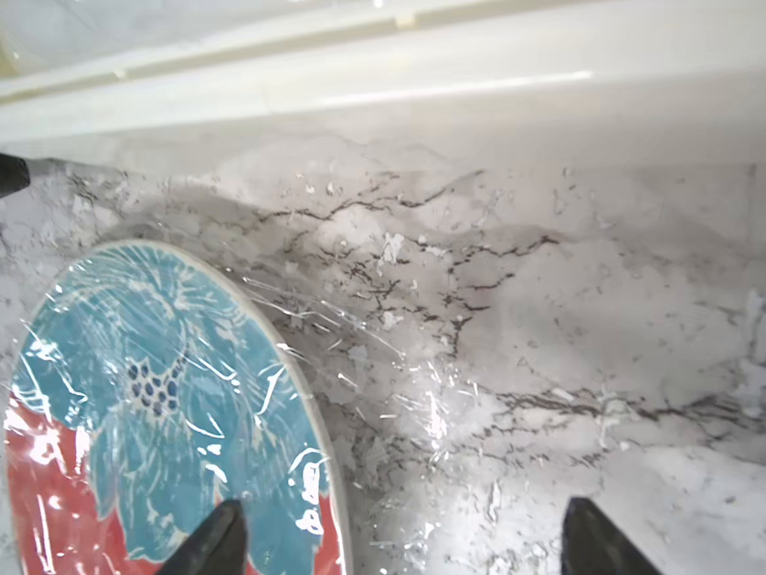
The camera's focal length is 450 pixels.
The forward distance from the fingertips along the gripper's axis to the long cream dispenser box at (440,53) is 24 mm.
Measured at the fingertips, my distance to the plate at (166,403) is 138 mm.
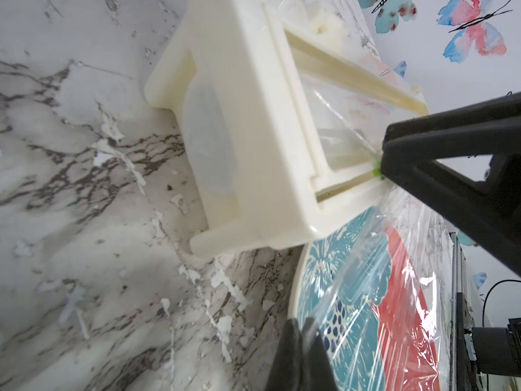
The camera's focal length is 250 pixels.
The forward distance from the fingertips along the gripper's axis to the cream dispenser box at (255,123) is 15 mm.
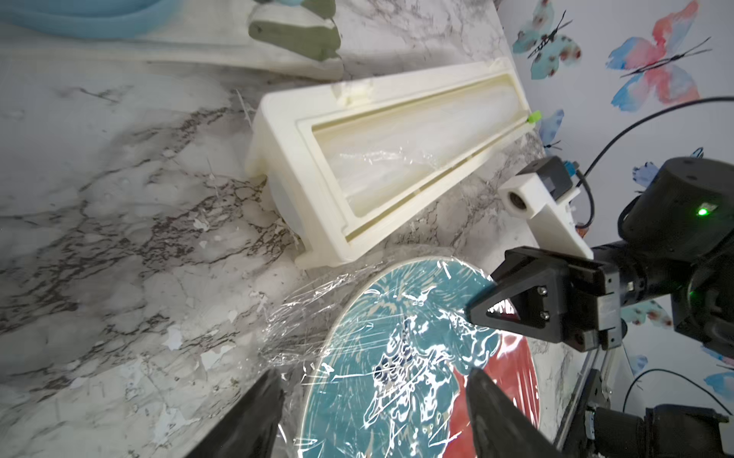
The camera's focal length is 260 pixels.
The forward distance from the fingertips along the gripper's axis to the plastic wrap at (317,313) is 92 mm.
